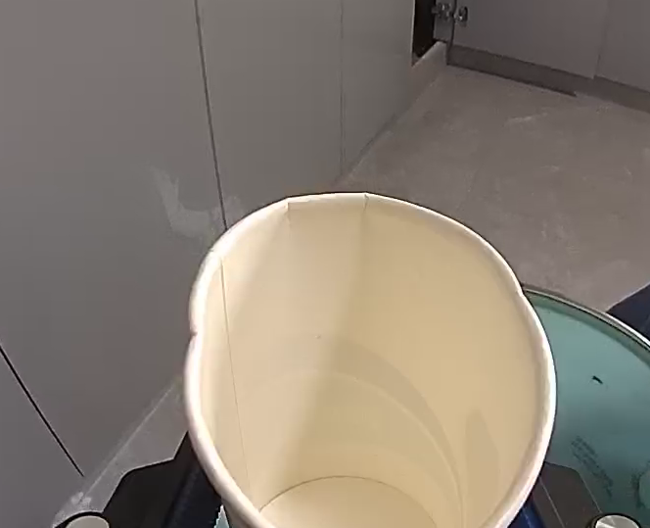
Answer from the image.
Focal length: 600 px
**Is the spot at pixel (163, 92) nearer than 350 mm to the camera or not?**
no

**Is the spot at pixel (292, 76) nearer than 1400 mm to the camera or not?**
yes

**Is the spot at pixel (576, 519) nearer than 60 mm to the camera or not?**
no

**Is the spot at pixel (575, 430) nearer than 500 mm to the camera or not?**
yes

